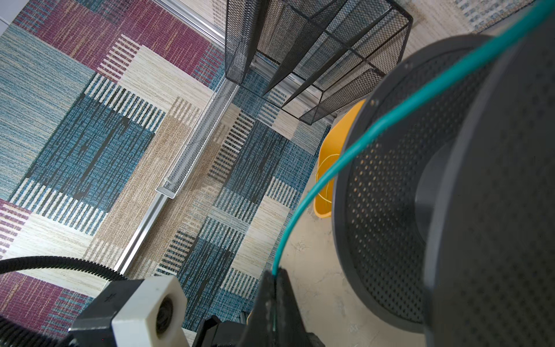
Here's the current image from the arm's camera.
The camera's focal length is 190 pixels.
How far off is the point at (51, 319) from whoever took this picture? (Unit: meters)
about 0.529 m

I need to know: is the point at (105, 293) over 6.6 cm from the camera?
yes

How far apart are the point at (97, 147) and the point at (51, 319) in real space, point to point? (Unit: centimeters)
about 45.1 cm

